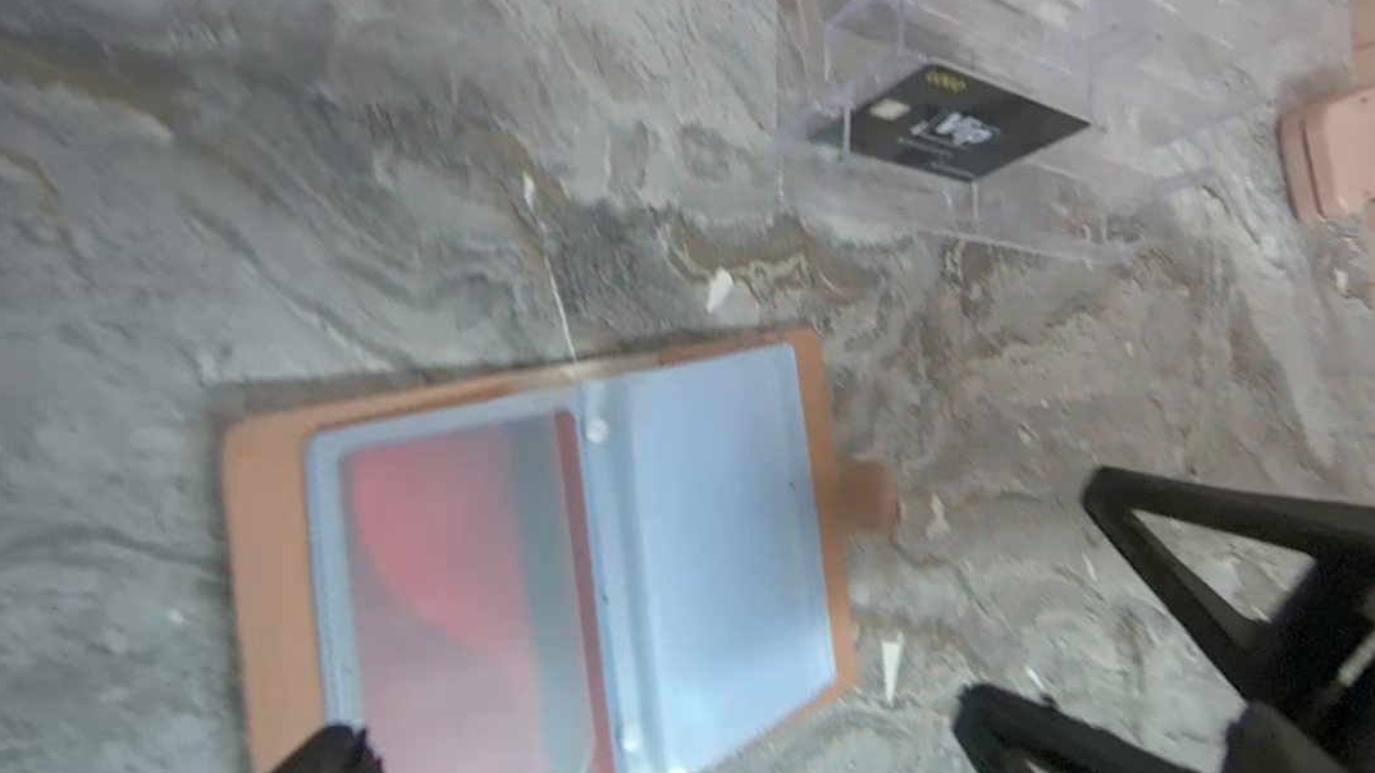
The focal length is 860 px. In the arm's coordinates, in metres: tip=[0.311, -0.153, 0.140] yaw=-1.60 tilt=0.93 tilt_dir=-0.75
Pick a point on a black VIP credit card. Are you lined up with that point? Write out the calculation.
Black VIP credit card: at (956, 127)
Spot straight below the gripper: (431, 606)
Error right in the picture ~ 0.149 m
Error up in the picture ~ 0.123 m
Picture right, in the arm's axes = (cos(yaw), sin(yaw)) = (cos(-1.60), sin(-1.60)) = (-0.029, -1.000)
Picture up, in the arm's axes = (-sin(yaw), cos(yaw)) = (1.000, -0.029)
Move = error right * picture right + error up * picture up = 0.149 * (-0.029, -1.000) + 0.123 * (1.000, -0.029) = (0.119, -0.153) m
Target = tip + move = (0.311, -0.153) + (0.119, -0.153) = (0.430, -0.306) m
Length of the move = sqrt(0.119**2 + (-0.153)**2) = 0.194 m
Lined up (within 0.02 m)? 0.194 >= 0.02, so no
